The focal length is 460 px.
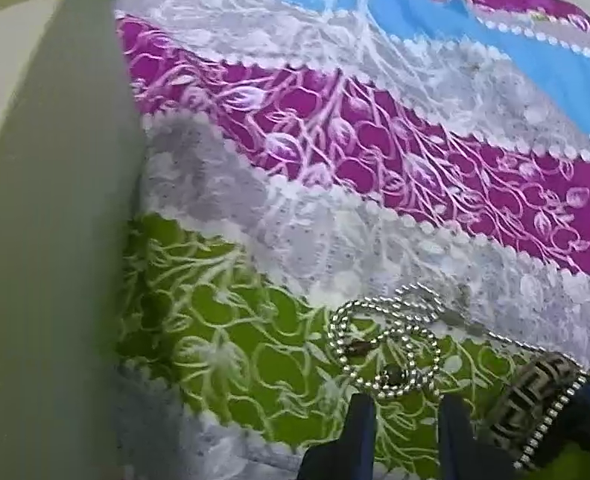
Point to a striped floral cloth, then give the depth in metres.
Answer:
(486,171), 0.216 metres

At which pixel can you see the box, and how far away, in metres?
[39,261], 0.093 metres

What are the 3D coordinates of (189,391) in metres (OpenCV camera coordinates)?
(-0.032, 0.043, 0.126)

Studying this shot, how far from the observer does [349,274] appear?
0.589ft

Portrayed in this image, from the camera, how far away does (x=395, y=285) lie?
7.11 inches

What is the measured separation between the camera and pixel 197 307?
0.143 metres

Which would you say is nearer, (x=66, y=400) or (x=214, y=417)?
(x=66, y=400)

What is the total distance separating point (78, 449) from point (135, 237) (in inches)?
3.18

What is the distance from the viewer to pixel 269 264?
0.176m

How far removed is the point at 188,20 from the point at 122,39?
0.046 meters

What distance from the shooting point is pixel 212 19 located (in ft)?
0.763

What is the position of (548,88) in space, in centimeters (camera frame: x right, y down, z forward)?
(15.2, -10.0, 24.5)

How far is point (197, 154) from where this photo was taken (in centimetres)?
17.9

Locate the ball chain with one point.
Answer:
(389, 343)

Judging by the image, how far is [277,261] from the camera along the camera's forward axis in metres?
0.180

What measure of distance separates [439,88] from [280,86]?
0.290 feet

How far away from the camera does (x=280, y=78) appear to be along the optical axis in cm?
22.0

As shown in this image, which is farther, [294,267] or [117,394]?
[294,267]

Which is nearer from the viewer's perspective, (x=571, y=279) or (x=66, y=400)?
(x=66, y=400)

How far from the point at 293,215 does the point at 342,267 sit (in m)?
0.031
